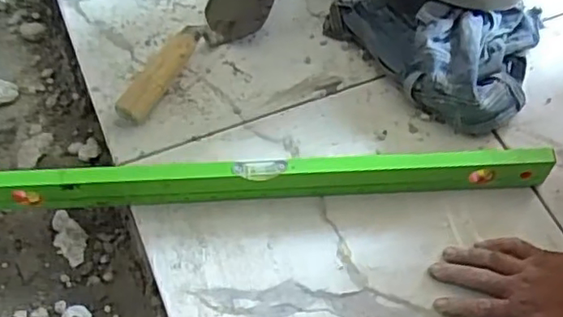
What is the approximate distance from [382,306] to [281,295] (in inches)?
3.87

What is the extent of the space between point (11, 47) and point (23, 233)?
29.0cm

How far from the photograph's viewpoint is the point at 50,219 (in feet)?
2.252

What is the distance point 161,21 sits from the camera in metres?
0.791

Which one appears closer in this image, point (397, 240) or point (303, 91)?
point (397, 240)

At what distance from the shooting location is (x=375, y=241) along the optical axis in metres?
0.611

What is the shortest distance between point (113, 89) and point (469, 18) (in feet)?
1.382

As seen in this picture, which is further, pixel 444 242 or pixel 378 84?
pixel 378 84

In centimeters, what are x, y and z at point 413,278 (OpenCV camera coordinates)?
(13.1, 11.8, 58.6)

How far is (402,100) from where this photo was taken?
710 millimetres

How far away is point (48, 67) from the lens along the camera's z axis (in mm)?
827

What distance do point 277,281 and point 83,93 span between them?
36.1 centimetres

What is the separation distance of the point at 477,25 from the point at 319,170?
0.268m

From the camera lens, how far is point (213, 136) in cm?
69.3

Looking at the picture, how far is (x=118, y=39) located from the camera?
2.549ft

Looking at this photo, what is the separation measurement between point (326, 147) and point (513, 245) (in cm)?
22.5

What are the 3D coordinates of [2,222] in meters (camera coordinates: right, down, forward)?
(-0.299, 0.071, 0.692)

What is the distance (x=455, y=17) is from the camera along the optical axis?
72.3cm

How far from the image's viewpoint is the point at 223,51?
0.756m

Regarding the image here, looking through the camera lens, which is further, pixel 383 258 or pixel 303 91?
pixel 303 91

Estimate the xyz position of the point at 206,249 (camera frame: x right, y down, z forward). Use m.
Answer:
(-0.073, 0.092, 0.615)
